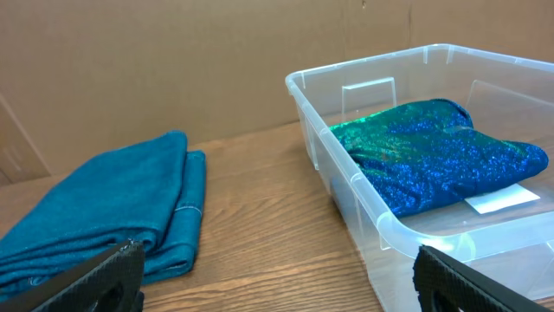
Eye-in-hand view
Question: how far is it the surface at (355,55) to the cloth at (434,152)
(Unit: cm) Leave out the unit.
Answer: 32.3

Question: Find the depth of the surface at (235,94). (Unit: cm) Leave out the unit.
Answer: 58.5

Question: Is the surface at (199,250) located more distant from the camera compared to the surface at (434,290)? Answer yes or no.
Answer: yes

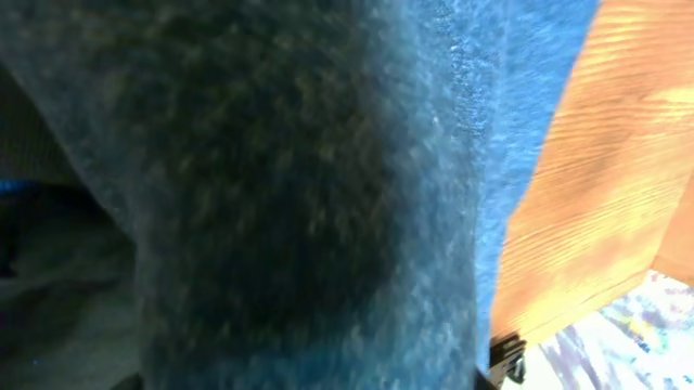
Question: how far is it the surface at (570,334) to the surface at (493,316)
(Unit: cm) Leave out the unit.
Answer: 40.4

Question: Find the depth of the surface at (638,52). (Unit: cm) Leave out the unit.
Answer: 42.5

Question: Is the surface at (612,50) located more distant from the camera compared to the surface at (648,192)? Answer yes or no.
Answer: no

